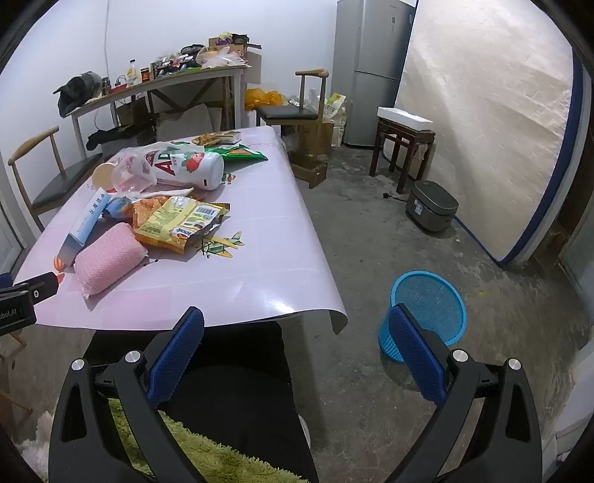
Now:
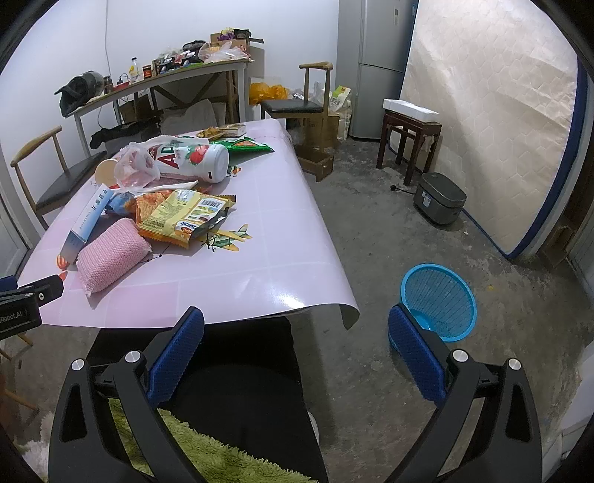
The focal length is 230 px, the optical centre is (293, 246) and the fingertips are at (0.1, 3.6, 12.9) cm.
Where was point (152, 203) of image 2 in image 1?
[148, 209]
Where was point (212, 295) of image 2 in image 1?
[207, 299]
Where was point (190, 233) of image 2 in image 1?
[186, 239]
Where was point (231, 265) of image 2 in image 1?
[225, 271]
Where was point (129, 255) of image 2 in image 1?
[126, 259]
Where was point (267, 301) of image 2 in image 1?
[259, 305]
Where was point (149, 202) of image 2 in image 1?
[145, 207]
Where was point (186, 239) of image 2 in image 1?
[182, 245]
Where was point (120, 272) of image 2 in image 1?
[117, 276]
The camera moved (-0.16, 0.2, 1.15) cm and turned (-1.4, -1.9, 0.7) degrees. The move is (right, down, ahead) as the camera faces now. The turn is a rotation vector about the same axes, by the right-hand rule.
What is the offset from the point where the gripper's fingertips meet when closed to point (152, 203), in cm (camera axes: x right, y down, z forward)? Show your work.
Match in image 1: (148, 209)
Lens distortion: too large to triangulate
Depth by eye: about 26.4 cm
Right of the camera: about -19.2 cm
Down from the camera: about -5.8 cm
Offset = (right, down, depth) - fingertips = (-19.2, -5.8, 26.4) - (0.1, 3.6, 12.9) = (-19.3, -9.4, 13.5) cm
Between the fingers? no
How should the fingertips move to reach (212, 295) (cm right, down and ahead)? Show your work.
Match in image 1: (207, 299)
Lens distortion: small
With the camera's turn undone = (207, 299) rotated by (1.4, 1.9, -0.7) degrees = (217, 294)
Shift in x = 217 - 212 = 5 px, too small to triangulate
Depth by eye: about 20.7 cm
Right of the camera: about -7.8 cm
Down from the camera: about 4.6 cm
Offset = (right, down, depth) - fingertips = (-7.8, 4.6, 20.7) - (0.1, 3.6, 12.9) = (-7.9, 1.0, 7.8) cm
Between the fingers? no
